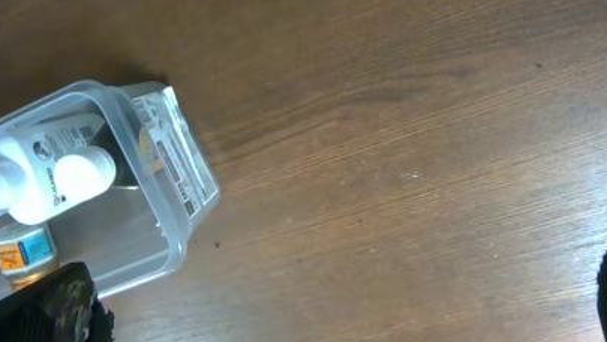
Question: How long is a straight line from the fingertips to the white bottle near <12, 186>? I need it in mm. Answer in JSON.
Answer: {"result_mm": 283}

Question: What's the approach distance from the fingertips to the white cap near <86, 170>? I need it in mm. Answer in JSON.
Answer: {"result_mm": 172}

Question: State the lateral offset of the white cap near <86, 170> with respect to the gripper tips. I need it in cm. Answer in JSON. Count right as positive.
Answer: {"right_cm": -14.3}

